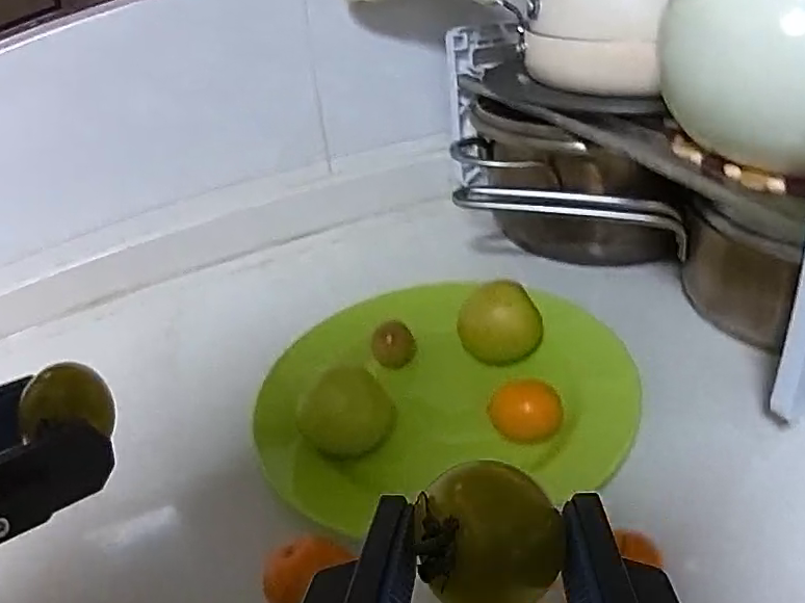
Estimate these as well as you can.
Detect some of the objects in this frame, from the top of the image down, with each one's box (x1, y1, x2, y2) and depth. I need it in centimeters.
1. stainless steel pot: [450, 101, 678, 266], 44.8 cm
2. green plate: [253, 282, 641, 538], 37.8 cm
3. orange tangerine: [487, 378, 564, 444], 33.0 cm
4. orange tangerine: [614, 529, 664, 568], 25.1 cm

